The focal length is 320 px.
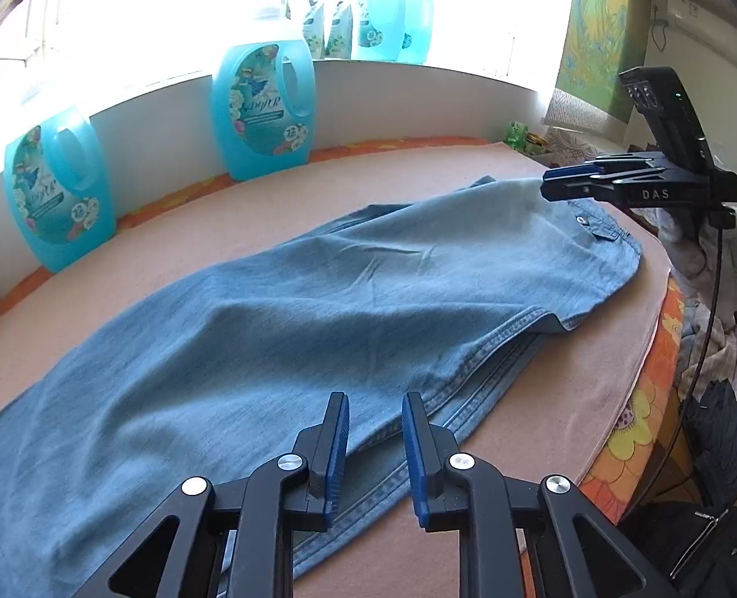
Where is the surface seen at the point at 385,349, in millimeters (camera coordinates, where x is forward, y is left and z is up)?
(196, -11, -31)

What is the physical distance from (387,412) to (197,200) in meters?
0.400

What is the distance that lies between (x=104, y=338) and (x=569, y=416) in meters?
0.354

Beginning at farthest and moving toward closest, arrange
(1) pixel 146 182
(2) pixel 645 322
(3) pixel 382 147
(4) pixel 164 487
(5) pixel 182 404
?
(3) pixel 382 147
(1) pixel 146 182
(2) pixel 645 322
(5) pixel 182 404
(4) pixel 164 487

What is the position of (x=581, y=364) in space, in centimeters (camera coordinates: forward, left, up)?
(20.9, -16.9, -4.9)

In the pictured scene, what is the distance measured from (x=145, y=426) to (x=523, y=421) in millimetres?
237

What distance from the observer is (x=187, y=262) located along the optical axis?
0.982 ft

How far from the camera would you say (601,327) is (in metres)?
0.240

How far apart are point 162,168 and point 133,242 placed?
0.138 m

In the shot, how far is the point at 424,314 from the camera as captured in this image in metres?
0.204

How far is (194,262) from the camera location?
29.9cm

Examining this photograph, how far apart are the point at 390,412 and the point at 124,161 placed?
1.612 feet

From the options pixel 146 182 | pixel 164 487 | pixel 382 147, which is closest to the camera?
pixel 164 487

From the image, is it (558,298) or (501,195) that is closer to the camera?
(558,298)

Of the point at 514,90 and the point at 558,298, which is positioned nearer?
the point at 558,298

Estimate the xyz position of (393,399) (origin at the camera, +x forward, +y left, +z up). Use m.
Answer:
(0.177, -0.014, -0.057)

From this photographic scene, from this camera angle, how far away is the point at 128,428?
0.147 meters

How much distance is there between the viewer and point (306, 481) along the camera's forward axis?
70mm

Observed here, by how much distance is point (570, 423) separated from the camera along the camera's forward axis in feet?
0.564

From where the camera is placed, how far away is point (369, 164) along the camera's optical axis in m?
0.503

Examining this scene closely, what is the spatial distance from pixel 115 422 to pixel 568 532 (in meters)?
0.232

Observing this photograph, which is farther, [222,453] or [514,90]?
[514,90]

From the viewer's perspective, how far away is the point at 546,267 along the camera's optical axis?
11.25 inches
